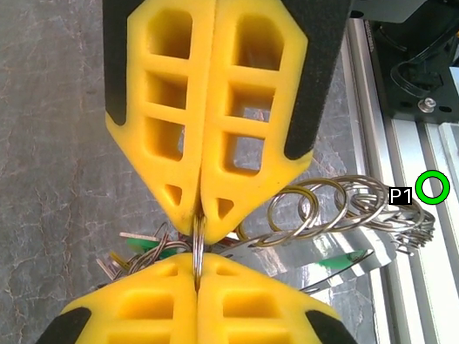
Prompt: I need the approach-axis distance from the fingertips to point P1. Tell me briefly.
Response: 16.4 centimeters along the approach axis.

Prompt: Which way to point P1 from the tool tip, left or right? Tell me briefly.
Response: Right.

